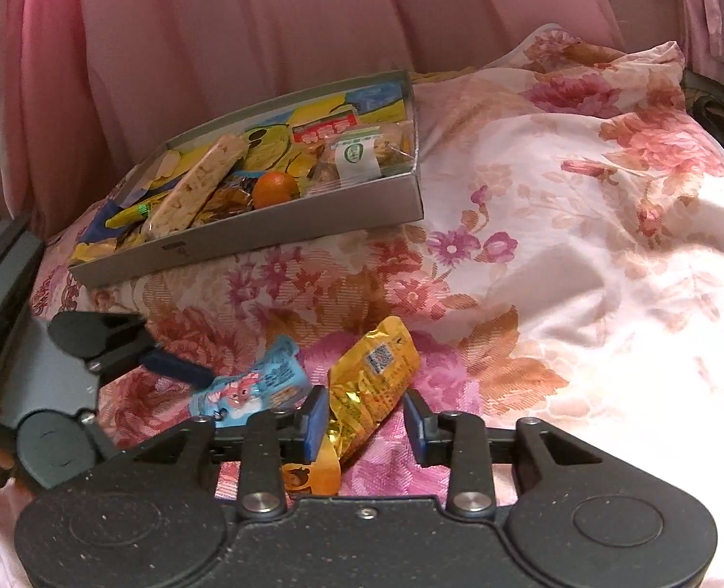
Q1. Tell me the distance from the viewpoint to the gold snack packet seen at x=370, y=379. Measure in cm.
A1. Somewhere near 15.2 cm.

Q2. From the camera, how far is the point at x=357, y=210? Measure in cm.
A2. Around 22.1 cm.

Q3. Looking at this photo, what's the depth of the bedspread seen at x=579, y=268? Measure in cm.
A3. Depth: 19.1 cm.

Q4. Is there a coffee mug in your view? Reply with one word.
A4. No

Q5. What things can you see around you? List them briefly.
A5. Box of snacks, gold packet, blue packet, floral cloth, pink curtain, robot arm parts

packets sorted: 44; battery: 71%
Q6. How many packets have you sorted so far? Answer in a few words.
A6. 44 packets

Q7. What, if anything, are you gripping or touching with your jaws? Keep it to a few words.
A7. Seemingly nothing; a gold packet is between the open jaws

Q8. Let me know the depth of the point seen at x=197, y=189. Measure in cm.
A8. Roughly 27.8 cm from the viewpoint.

